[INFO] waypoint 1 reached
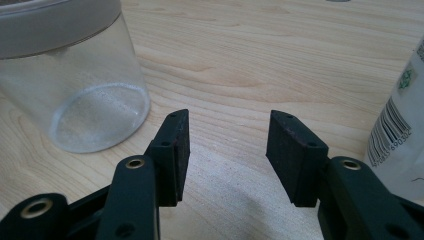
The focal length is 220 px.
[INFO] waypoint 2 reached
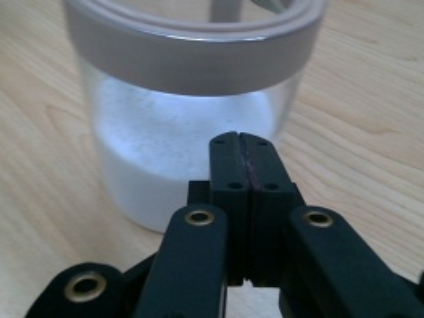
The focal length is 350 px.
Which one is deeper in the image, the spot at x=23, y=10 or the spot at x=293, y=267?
Probably the spot at x=23, y=10.

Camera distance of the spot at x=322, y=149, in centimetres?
The camera is 19.0 cm from the spot at x=322, y=149.

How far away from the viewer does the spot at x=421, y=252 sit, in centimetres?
It's roughly 15.3 cm from the lens.

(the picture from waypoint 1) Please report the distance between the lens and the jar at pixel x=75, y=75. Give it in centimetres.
10.6 cm or so.

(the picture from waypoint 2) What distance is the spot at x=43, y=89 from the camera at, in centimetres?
About 20.1 cm.

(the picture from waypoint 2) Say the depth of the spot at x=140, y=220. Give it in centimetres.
Close to 14.5 cm.

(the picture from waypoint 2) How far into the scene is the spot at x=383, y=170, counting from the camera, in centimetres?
Maybe 18.4 cm.

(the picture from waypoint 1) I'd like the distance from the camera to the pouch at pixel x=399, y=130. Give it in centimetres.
Approximately 10.0 cm.

